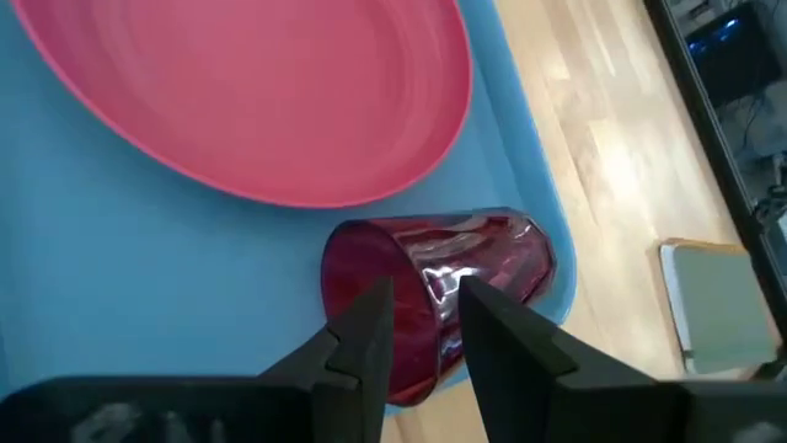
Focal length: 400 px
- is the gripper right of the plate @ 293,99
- Yes.
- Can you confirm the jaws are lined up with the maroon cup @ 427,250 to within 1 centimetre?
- No.
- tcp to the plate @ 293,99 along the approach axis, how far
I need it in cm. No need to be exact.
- 17 centimetres.
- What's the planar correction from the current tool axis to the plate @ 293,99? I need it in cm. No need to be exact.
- 7 centimetres to the left, 4 centimetres up.
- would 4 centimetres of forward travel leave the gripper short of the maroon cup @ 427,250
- Yes.
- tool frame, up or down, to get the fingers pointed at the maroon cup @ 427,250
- Down.
